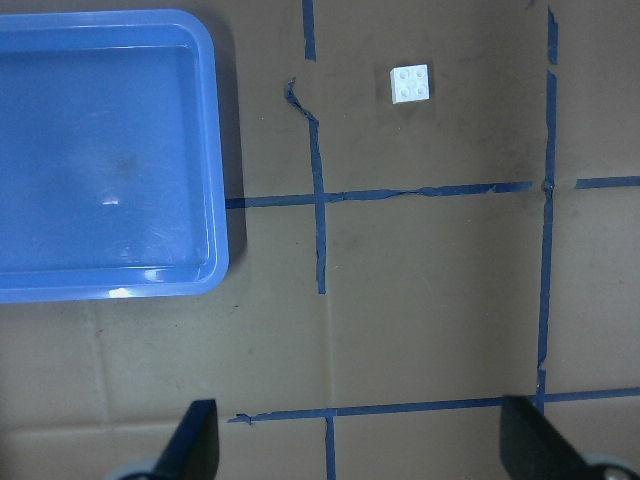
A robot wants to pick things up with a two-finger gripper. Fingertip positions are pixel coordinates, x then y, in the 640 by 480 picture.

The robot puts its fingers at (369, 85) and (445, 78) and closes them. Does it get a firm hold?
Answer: Yes

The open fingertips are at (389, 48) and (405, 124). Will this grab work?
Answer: Yes

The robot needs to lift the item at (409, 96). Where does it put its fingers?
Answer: [[380, 88], [435, 82]]

